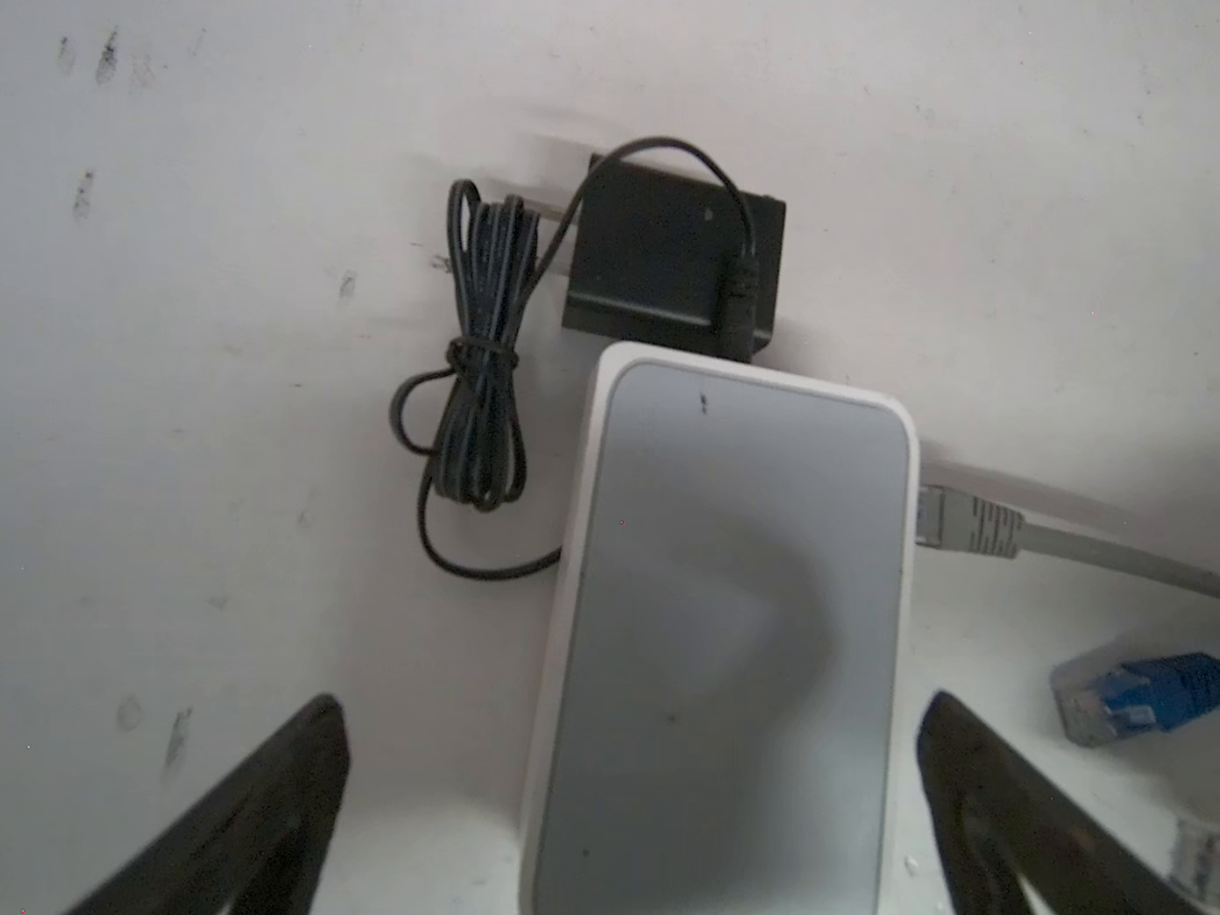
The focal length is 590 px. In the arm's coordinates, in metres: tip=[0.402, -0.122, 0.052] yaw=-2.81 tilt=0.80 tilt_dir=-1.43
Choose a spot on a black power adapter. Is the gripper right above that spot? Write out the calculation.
Black power adapter: pixel (658, 258)
Where the gripper would land: (606, 707)
Offset right in the image ≈ 0.012 m
Offset up in the image ≈ 0.086 m
Image right, in the arm's axes = (cos(yaw), sin(yaw)) = (cos(-2.81), sin(-2.81)) = (-0.946, -0.326)
Image up, in the arm's axes = (-sin(yaw), cos(yaw)) = (0.326, -0.946)
Move = offset right × image right + offset up × image up = 0.012 × (-0.946, -0.326) + 0.086 × (0.326, -0.946) = (0.017, -0.085) m
Target = tip + move = (0.402, -0.122) + (0.017, -0.085) = (0.419, -0.207) m
Distance to move = √(0.017² + (-0.085)²) = 0.087 m
Lined up (within 0.02 m)? 0.087 ≥ 0.02, so no
